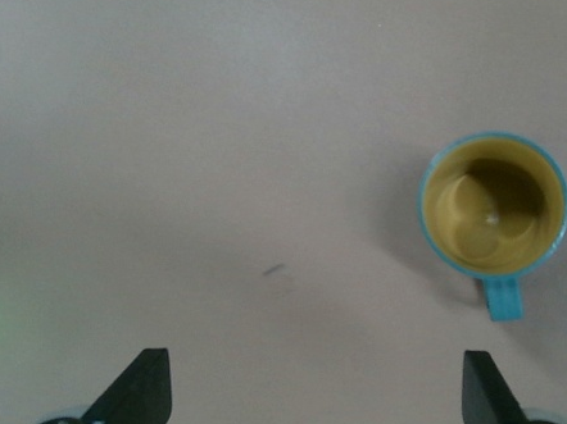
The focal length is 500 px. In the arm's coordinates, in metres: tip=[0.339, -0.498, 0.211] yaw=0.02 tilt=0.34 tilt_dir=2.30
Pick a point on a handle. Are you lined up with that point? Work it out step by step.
Handle: at (502, 291)
Where the gripper would land: (402, 320)
Gap right in the picture ≈ 0.068 m
Gap up in the picture ≈ 0.024 m
Picture right, in the arm's axes = (cos(yaw), sin(yaw)) = (cos(0.02), sin(0.02)) = (1.000, 0.020)
Picture up, in the arm's axes = (-sin(yaw), cos(yaw)) = (-0.020, 1.000)
Move = gap right × picture right + gap up × picture up = 0.068 × (1.000, 0.020) + 0.024 × (-0.020, 1.000) = (0.068, 0.025) m
Goal = tip + move = (0.339, -0.498) + (0.068, 0.025) = (0.407, -0.473) m
Distance to move = √(0.068² + 0.025²) = 0.072 m
Lined up (within 0.02 m)? 0.072 ≥ 0.02, so no
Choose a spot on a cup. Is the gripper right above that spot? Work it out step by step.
Cup: at (493, 195)
Where the gripper would land: (402, 320)
Gap right in the picture ≈ 0.072 m
Gap up in the picture ≈ 0.091 m
Picture right, in the arm's axes = (cos(yaw), sin(yaw)) = (cos(0.02), sin(0.02)) = (1.000, 0.020)
Picture up, in the arm's axes = (-sin(yaw), cos(yaw)) = (-0.020, 1.000)
Move = gap right × picture right + gap up × picture up = 0.072 × (1.000, 0.020) + 0.091 × (-0.020, 1.000) = (0.070, 0.092) m
Goal = tip + move = (0.339, -0.498) + (0.070, 0.092) = (0.409, -0.406) m
Distance to move = √(0.070² + 0.092²) = 0.116 m
Lined up (within 0.02 m)? 0.116 ≥ 0.02, so no
